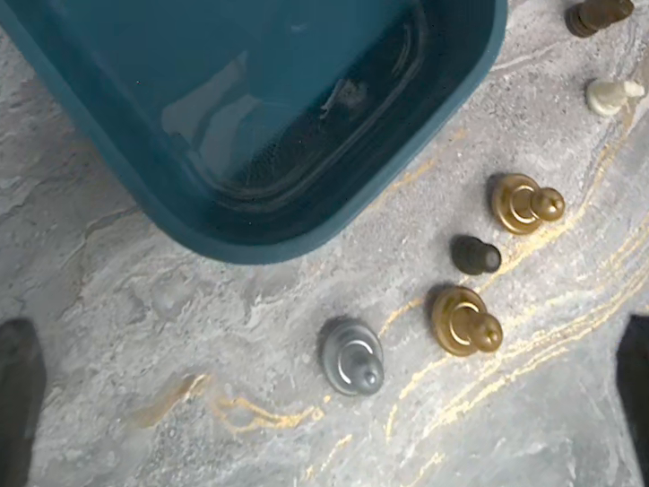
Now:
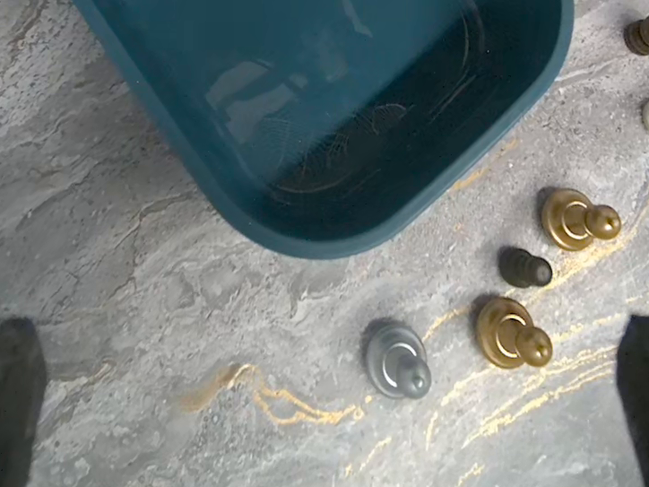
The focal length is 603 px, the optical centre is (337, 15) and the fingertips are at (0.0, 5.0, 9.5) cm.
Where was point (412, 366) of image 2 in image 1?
[365, 363]
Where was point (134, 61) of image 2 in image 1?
[64, 78]
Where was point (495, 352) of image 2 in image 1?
[450, 341]
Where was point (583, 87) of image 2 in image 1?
[527, 72]
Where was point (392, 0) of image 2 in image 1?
out of view
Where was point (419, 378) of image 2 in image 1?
[371, 373]
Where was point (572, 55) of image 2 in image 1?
[514, 41]
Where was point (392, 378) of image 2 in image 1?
[347, 375]
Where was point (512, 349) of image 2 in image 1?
[465, 336]
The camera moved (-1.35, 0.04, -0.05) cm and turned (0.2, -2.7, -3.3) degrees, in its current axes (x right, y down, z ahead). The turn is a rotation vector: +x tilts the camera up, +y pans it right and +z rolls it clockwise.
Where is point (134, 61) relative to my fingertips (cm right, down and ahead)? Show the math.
Match in image 1: (64, 78)
Lens distortion: small
With the camera's turn undone = (64, 78) rotated by (-0.2, 2.7, 3.3) degrees = (94, 64)
Disparity in x = 94 - 134 = -40 px
Pixels from centre = 94 - 337 = -243 px
Depth = (focal length × move right - pixels from centre × move ahead) / disparity = (603 × (-1.35) - (-243) × (-0.05)) / (-40) = (-814.05 - 12.15) / (-40) = -826.2 / (-40) = 20.7 cm
Right of the camera = (x - centre x) × depth / focal length = (134 - 337) × 20.7 / 603 = -7.0 cm
Down from the camera = (y - centre y) × depth / focal length = (61 - 15) × 20.7 / 603 = 1.6 cm
Offset = (right, down, depth) - fingertips = (-7.0, 1.6, 20.7) - (0.0, 5.0, 9.5) = (-7.0, -3.4, 11.2) cm
Between the fingers? no
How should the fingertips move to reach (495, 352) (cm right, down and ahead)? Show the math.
Match in image 1: (450, 341)
Lens distortion: small
With the camera's turn undone = (450, 341) rotated by (-0.2, 2.7, 3.3) degrees = (461, 354)
Disparity in x = 461 - 495 = -34 px
Pixels from centre = 461 - 337 = 124 px
Depth = (focal length × move right - pixels from centre × move ahead) / disparity = (603 × (-1.35) - 124 × (-0.05)) / (-34) = (-814.05 - (-6.2)) / (-34) = -807.85 / (-34) = 23.8 cm
Right of the camera ≈ 6.3 cm
Down from the camera ≈ 12.5 cm
Offset = (right, down, depth) - fingertips = (6.3, 12.5, 23.8) - (0.0, 5.0, 9.5) = (6.3, 7.5, 14.3) cm
Between the fingers? no
